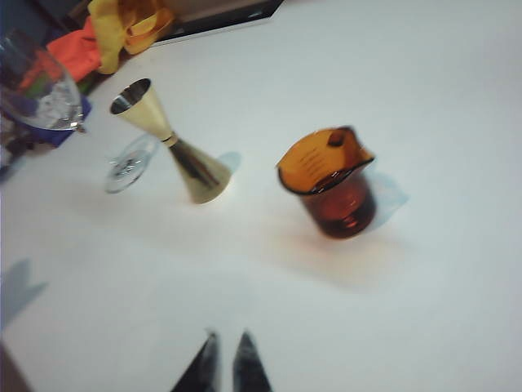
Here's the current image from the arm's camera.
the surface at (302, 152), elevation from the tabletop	5.4 cm
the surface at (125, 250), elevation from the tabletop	0.0 cm
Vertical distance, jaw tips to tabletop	14.8 cm
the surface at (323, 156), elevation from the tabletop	4.1 cm
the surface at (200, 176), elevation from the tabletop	2.5 cm
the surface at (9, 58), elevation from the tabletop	18.5 cm
